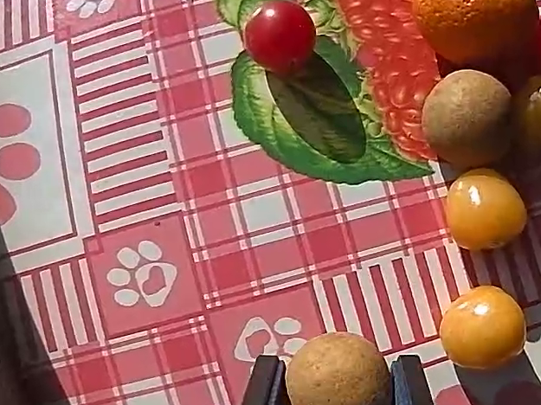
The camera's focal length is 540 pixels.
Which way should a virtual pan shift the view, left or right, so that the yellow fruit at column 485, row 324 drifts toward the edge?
left
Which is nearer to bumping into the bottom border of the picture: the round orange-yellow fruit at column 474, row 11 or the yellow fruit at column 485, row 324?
the yellow fruit
